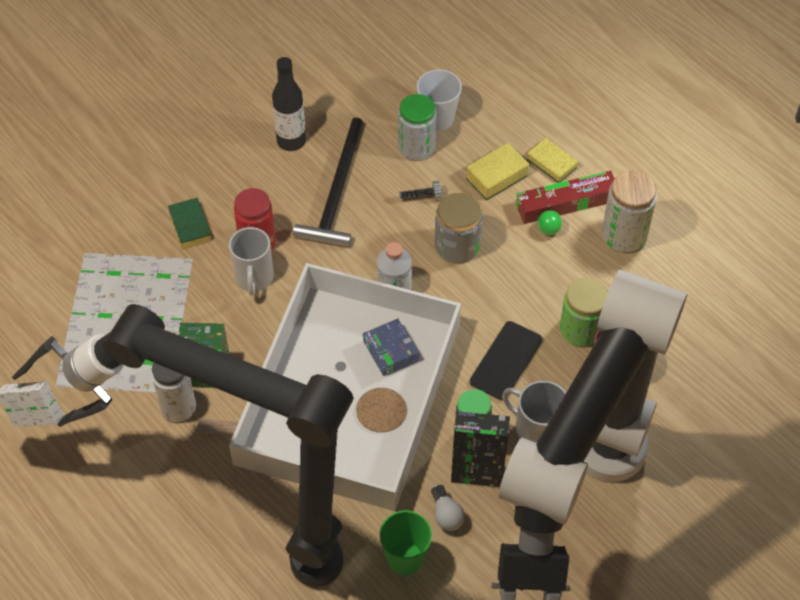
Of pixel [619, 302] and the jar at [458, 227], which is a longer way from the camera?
The jar at [458, 227].
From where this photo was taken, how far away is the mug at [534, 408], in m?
Approx. 2.74 m.
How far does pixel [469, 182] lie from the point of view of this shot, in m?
Approx. 3.03 m.
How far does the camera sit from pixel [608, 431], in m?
Approx. 2.57 m.
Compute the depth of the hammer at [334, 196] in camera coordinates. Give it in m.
Approx. 2.99 m.
